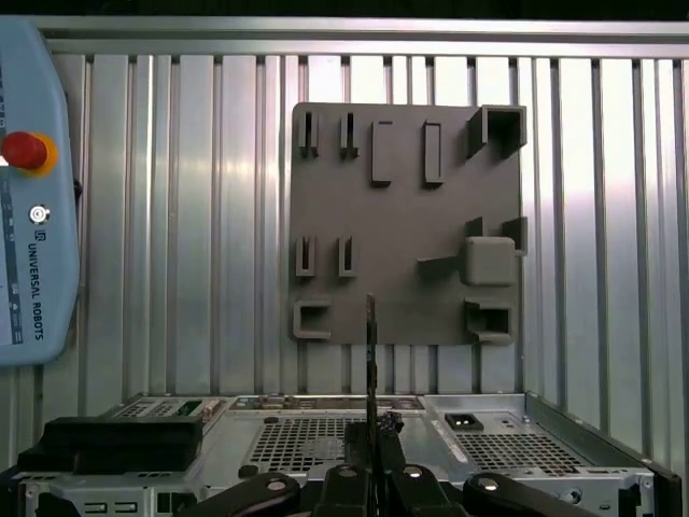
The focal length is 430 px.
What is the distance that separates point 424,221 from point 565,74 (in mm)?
197

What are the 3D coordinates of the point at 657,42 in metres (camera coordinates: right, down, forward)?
(0.299, -0.211, 0.404)

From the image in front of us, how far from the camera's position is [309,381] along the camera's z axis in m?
0.382

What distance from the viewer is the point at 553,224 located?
0.392 meters

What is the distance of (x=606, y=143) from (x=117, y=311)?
47.7 cm

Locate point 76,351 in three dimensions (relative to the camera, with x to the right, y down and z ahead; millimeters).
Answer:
(-241, 80, 380)

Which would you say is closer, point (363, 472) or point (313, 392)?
point (363, 472)

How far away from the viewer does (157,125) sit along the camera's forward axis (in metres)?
0.387

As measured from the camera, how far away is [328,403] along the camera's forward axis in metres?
0.355

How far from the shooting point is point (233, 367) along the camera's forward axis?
38.1cm

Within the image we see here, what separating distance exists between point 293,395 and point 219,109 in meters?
0.268

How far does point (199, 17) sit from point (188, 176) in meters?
0.152

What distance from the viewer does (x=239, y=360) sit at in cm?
38.1

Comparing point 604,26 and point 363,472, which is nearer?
point 363,472

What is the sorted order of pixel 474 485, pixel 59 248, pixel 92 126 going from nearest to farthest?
pixel 474 485 < pixel 59 248 < pixel 92 126

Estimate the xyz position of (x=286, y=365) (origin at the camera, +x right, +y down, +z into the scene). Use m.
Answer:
(-0.052, 0.092, 0.382)

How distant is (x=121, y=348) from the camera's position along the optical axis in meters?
0.380

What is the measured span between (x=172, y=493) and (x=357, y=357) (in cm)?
20.1

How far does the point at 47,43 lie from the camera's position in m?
0.386

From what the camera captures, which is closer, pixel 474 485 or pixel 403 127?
pixel 474 485

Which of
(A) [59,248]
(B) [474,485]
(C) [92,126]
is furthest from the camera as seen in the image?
(C) [92,126]

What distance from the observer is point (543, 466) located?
0.790 feet

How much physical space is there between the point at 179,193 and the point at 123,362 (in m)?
0.160
